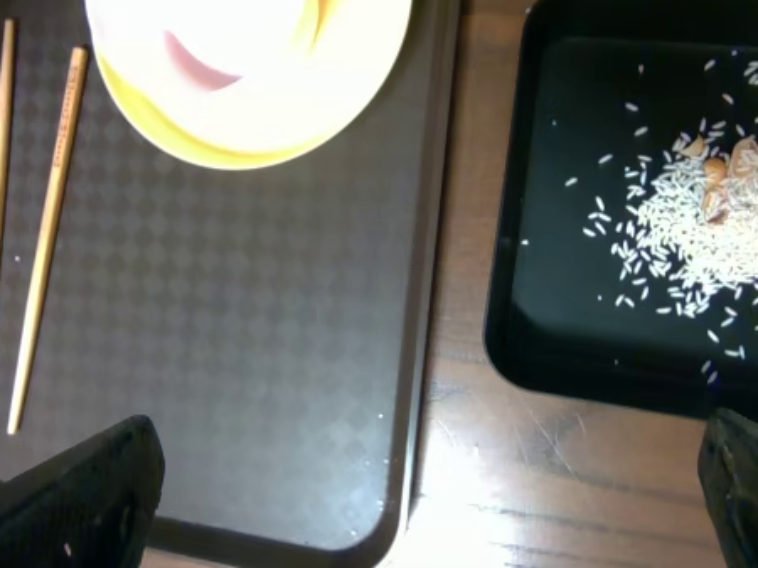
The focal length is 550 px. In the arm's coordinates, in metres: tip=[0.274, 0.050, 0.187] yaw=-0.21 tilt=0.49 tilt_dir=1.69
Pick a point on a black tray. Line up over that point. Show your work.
Black tray: pixel (576, 348)
Where the gripper would land: (481, 350)
Gap right in the image ≈ 0.047 m
Gap up in the image ≈ -0.002 m
Image right, in the arm's axes = (cos(yaw), sin(yaw)) = (cos(-0.21), sin(-0.21)) = (0.978, -0.208)
Image up, in the arm's axes = (-sin(yaw), cos(yaw)) = (0.208, 0.978)
Move = gap right * image right + gap up * image up = 0.047 * (0.978, -0.208) + (-0.002) * (0.208, 0.978) = (0.046, -0.012) m
Target = tip + move = (0.274, 0.050) + (0.046, -0.012) = (0.320, 0.038) m
Distance to move = sqrt(0.046^2 + (-0.012)^2) = 0.048 m
Lined up to begin with (within 0.02 m)? 0.048 >= 0.02, so no
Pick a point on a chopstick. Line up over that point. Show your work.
Chopstick: pixel (78, 64)
Where the gripper would land: (481, 350)
Gap right in the image ≈ -0.244 m
Gap up in the image ≈ 0.161 m
Image right, in the arm's axes = (cos(yaw), sin(yaw)) = (cos(-0.21), sin(-0.21)) = (0.978, -0.208)
Image up, in the arm's axes = (-sin(yaw), cos(yaw)) = (0.208, 0.978)
Move = gap right * image right + gap up * image up = -0.244 * (0.978, -0.208) + 0.161 * (0.208, 0.978) = (-0.205, 0.208) m
Target = tip + move = (0.274, 0.050) + (-0.205, 0.208) = (0.069, 0.258) m
Distance to move = sqrt((-0.205)^2 + 0.208^2) = 0.292 m
Lined up to begin with (within 0.02 m)? 0.292 >= 0.02, so no
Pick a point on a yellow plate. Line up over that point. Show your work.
Yellow plate: pixel (164, 135)
Where the gripper would land: (481, 350)
Gap right in the image ≈ -0.178 m
Gap up in the image ≈ 0.112 m
Image right, in the arm's axes = (cos(yaw), sin(yaw)) = (cos(-0.21), sin(-0.21)) = (0.978, -0.208)
Image up, in the arm's axes = (-sin(yaw), cos(yaw)) = (0.208, 0.978)
Move = gap right * image right + gap up * image up = -0.178 * (0.978, -0.208) + 0.112 * (0.208, 0.978) = (-0.151, 0.147) m
Target = tip + move = (0.274, 0.050) + (-0.151, 0.147) = (0.123, 0.197) m
Distance to move = sqrt((-0.151)^2 + 0.147^2) = 0.211 m
Lined up to begin with (within 0.02 m)? 0.211 >= 0.02, so no
